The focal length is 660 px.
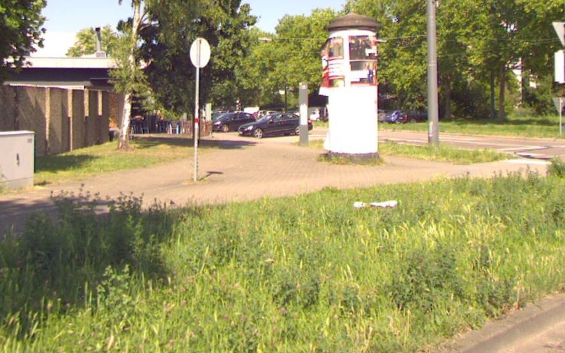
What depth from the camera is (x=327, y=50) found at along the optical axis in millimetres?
20204

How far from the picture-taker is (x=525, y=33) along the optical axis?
52.5 m

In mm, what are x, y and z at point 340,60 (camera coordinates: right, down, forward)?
(1675, -3281, 19552)

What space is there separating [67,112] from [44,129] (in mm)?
2076

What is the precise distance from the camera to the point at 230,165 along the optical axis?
17.7m

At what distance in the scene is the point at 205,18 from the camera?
88.4ft

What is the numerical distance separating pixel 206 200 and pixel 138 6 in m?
13.9

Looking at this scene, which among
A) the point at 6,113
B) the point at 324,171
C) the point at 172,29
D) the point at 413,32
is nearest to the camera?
the point at 324,171

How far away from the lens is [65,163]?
1734cm

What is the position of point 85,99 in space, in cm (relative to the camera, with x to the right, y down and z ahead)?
(-801, -297, 2588)

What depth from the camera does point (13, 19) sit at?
14.6m

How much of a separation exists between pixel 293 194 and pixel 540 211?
3593mm

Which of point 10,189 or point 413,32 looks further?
point 413,32

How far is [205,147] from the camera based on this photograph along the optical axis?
26.0 meters

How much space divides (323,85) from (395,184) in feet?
26.9

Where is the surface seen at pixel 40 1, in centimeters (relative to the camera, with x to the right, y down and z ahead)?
(-555, -383, 1419)

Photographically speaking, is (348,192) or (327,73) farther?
(327,73)

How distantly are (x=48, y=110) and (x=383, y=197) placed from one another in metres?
15.3

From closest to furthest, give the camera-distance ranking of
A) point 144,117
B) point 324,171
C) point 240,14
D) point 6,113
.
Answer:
point 324,171 < point 6,113 < point 240,14 < point 144,117

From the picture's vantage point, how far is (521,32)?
5188 cm

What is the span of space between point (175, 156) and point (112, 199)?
979cm

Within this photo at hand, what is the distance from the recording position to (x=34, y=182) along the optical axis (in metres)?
12.5

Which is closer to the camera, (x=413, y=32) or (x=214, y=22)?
(x=214, y=22)
